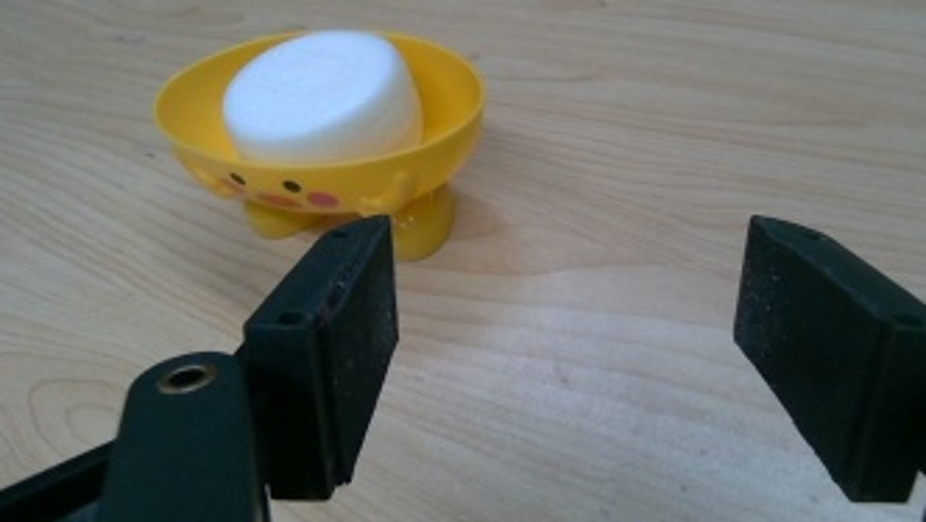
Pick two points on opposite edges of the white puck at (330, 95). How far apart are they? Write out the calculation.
Physical size ≈ 6.4 cm
Opposite edges: (223, 106), (414, 87)
Size in pixels = √((414 - 223)² + (106 - 87)²) = 192 px
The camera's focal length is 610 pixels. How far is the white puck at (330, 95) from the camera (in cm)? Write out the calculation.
Depth = focal length · physical size / size in pixels = 610 · 6.4 / 192 = 20.3 cm
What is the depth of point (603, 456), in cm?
17.4
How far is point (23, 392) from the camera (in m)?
0.214
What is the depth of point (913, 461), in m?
0.074
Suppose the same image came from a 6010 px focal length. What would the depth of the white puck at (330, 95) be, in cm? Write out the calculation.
Depth = focal length · physical size / size in pixels = 6010 · 6.4 / 192 = 200.3 cm
